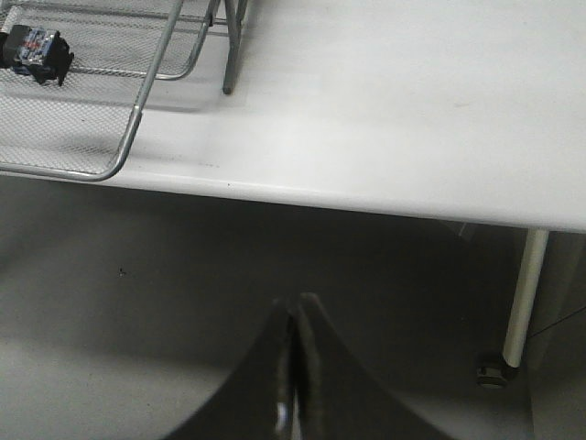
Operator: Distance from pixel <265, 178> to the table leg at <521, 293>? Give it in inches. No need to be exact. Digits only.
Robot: 23
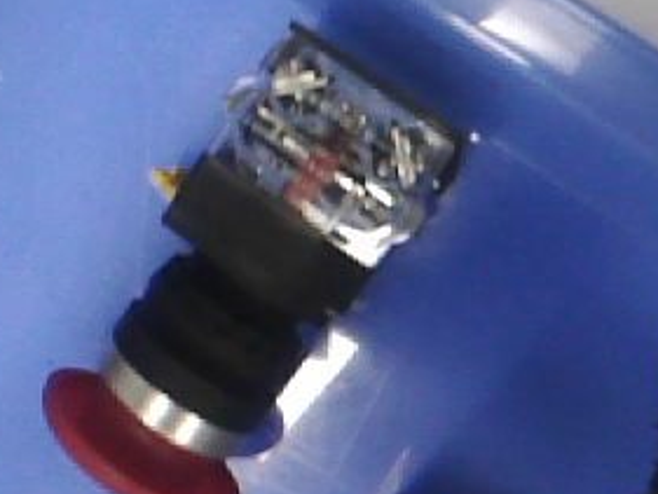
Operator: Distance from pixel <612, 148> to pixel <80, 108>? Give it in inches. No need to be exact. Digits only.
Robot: 4
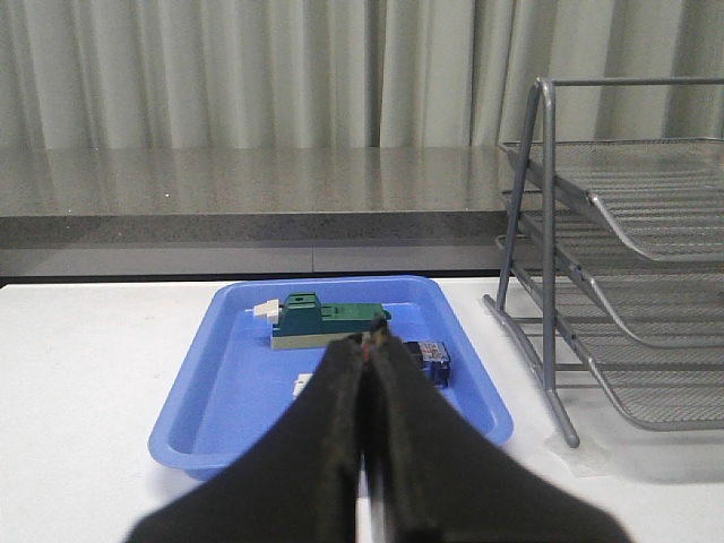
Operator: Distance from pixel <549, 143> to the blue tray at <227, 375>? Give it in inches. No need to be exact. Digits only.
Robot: 14
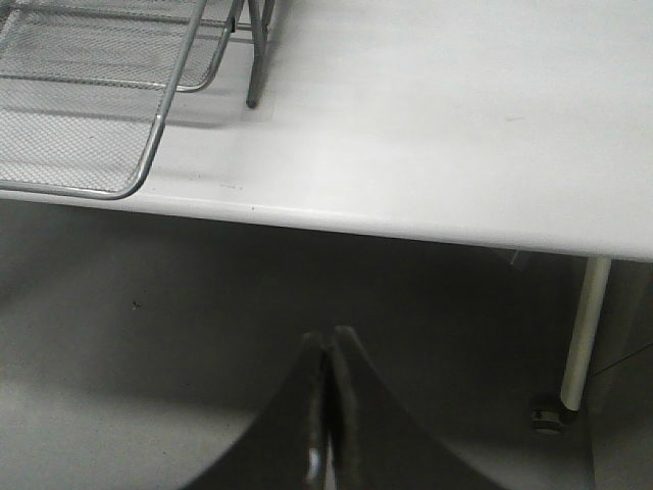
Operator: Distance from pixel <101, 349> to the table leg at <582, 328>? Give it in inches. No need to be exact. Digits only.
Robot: 38
